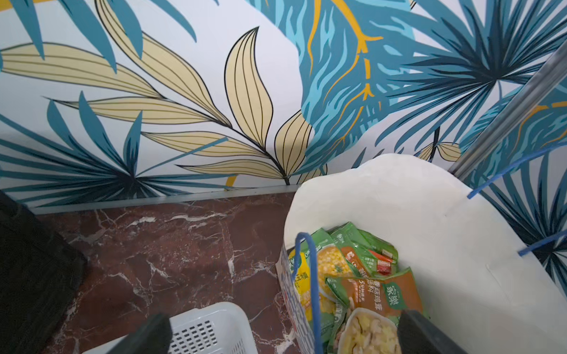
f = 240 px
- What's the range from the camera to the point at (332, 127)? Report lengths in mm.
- 537 mm
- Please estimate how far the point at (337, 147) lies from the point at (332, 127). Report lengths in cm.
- 6.2 cm
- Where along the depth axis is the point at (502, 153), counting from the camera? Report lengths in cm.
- 63.3 cm
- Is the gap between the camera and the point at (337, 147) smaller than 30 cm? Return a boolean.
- false
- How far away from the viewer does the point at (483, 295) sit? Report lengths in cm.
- 29.6 cm
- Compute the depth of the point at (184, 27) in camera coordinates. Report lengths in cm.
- 34.5 cm
